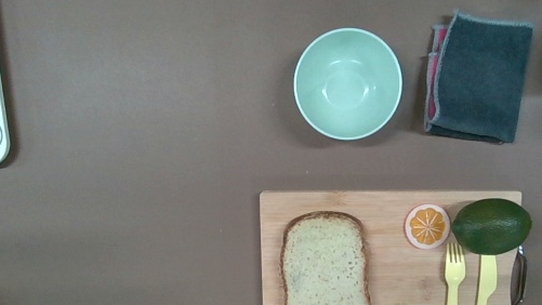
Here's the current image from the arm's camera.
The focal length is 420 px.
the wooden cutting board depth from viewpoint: 543 mm
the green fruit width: 83 mm
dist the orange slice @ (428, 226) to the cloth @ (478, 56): 211 mm
